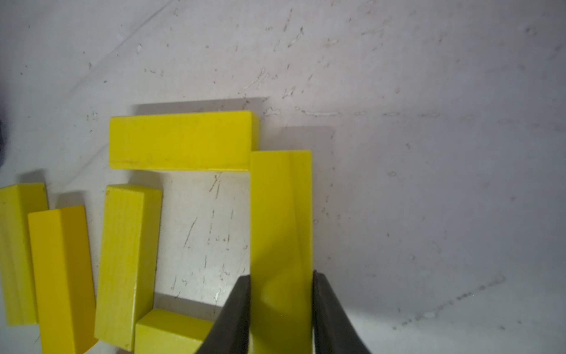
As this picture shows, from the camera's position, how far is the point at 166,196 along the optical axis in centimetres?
12.7

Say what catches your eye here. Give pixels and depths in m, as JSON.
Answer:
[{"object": "yellow block", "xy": [280, 214], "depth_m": 0.086}, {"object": "top bar", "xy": [180, 140], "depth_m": 0.107}]

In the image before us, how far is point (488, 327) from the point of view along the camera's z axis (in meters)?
0.092

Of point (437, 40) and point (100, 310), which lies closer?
point (437, 40)

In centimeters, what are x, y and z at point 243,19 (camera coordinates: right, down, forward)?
(-2.1, -8.4, 11.5)

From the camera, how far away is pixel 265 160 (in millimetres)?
86

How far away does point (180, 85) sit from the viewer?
124mm

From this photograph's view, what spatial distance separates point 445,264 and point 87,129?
231 mm

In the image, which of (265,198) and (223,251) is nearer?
(265,198)

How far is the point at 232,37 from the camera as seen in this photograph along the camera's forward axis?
0.117 m

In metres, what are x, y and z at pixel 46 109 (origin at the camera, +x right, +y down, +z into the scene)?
(-0.174, -0.045, 0.147)

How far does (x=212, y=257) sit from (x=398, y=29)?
0.155 m

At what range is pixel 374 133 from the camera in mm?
102

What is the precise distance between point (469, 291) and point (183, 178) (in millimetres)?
161

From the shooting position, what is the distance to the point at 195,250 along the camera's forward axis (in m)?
0.123

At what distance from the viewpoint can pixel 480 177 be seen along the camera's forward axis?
0.305ft

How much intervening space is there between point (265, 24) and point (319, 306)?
13.4cm

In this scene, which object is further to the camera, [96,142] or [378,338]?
[96,142]
